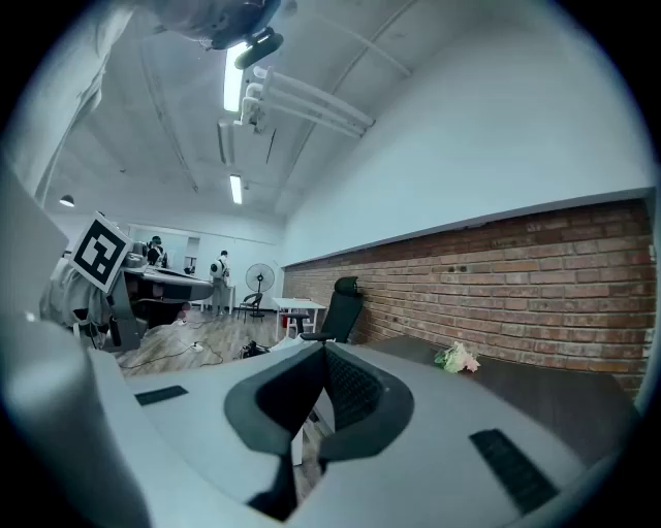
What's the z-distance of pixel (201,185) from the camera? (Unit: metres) 3.199 metres.
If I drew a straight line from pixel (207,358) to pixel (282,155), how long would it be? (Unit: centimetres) 327.3 centimetres.
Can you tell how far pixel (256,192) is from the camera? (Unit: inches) 139.5 inches.
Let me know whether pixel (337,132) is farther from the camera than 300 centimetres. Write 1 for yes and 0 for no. 0
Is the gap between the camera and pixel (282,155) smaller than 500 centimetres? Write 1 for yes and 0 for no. 1
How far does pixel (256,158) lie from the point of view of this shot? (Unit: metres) 2.393 metres.
